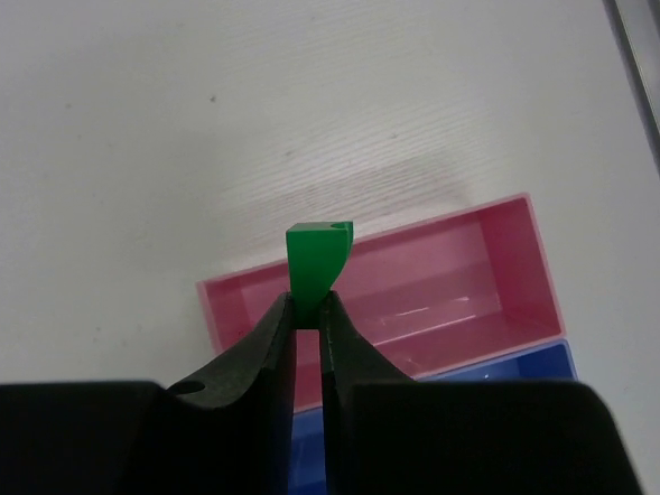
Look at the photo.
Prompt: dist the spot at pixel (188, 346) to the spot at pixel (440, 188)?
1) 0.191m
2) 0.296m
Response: 1

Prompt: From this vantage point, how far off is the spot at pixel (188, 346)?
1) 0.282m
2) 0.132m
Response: 1

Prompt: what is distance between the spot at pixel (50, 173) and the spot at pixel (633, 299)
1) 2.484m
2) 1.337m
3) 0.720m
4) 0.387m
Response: 4

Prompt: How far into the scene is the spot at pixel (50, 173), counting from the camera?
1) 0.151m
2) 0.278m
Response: 2

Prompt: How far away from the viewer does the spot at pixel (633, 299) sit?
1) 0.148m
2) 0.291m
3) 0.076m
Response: 2

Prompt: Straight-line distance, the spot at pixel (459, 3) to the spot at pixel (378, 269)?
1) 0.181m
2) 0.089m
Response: 1

